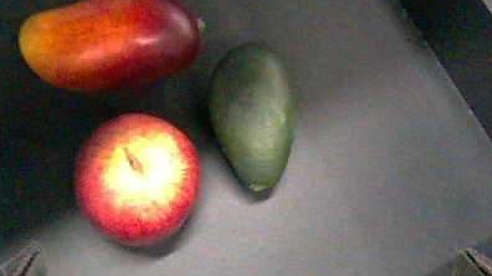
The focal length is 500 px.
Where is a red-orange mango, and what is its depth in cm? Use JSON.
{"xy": [109, 36], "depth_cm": 32.0}
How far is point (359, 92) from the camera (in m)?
0.38
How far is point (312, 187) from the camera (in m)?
0.35
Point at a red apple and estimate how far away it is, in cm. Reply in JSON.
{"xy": [136, 178], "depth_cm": 27.3}
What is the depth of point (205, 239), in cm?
33.2
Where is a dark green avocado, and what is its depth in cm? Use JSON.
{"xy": [254, 112], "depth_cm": 32.5}
